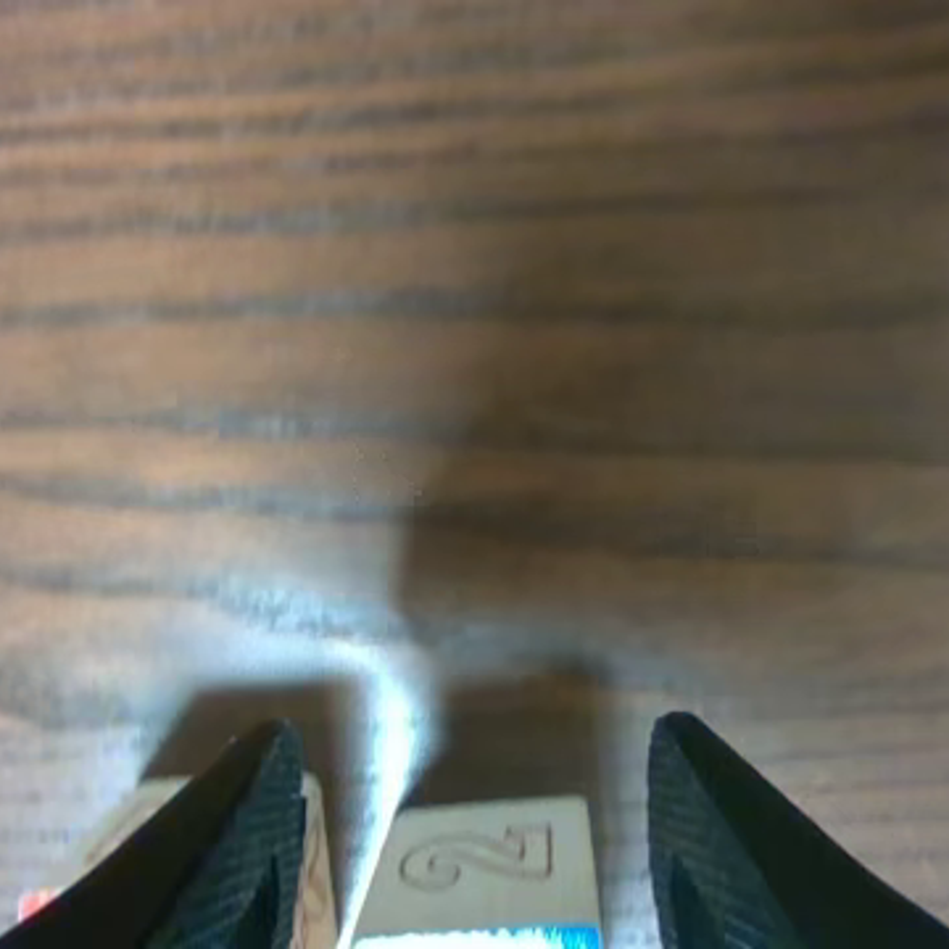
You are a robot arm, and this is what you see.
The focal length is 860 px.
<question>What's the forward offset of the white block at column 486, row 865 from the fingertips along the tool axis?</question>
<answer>0.006 m</answer>
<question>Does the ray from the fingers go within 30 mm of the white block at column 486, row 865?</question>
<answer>yes</answer>
